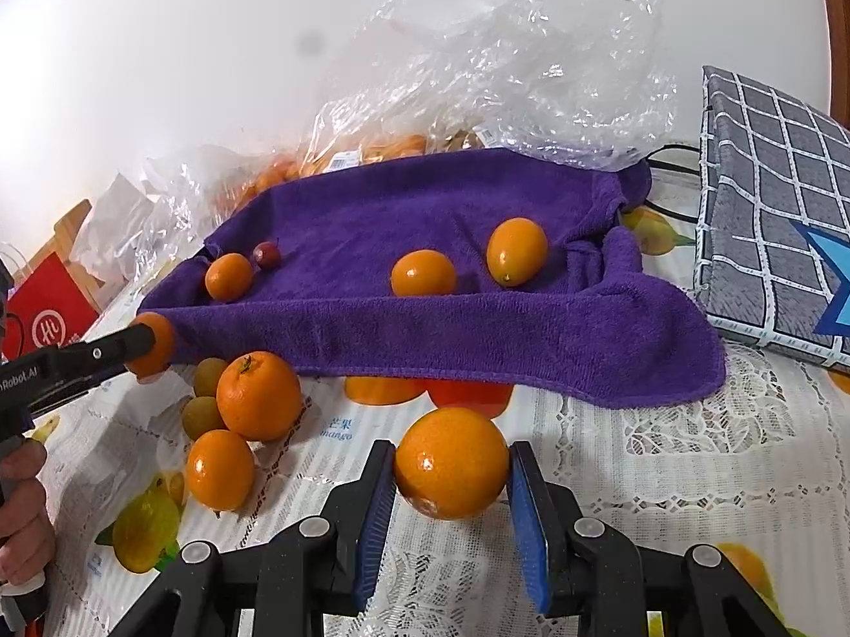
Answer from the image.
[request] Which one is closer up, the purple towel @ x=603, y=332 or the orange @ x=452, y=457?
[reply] The orange.
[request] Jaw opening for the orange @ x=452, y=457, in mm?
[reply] Approx. 32 mm.
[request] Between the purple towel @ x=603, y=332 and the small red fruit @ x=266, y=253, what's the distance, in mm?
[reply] Approx. 257 mm.
